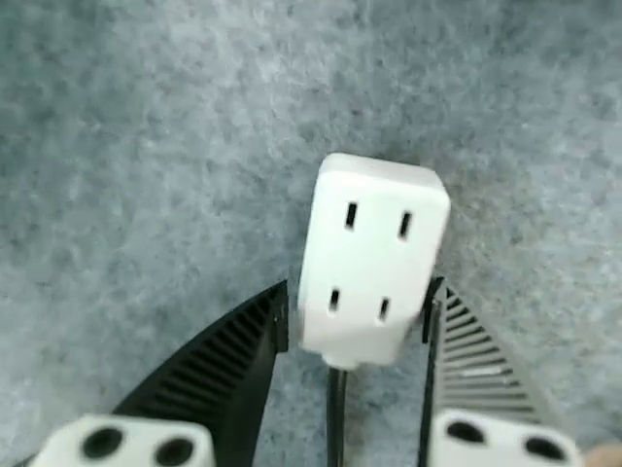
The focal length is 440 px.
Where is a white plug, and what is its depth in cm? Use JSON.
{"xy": [379, 211], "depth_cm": 10.2}
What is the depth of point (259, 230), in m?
0.13
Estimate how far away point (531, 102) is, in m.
0.11
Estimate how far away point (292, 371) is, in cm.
13.8
